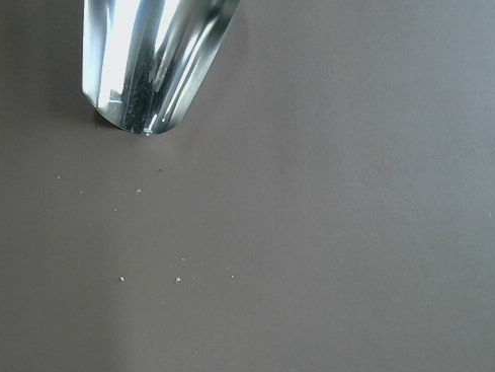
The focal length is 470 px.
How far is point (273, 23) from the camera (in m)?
0.320
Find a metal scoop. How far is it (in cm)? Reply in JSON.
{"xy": [185, 30], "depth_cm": 30.2}
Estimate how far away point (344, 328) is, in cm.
33.2
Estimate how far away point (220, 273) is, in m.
0.330
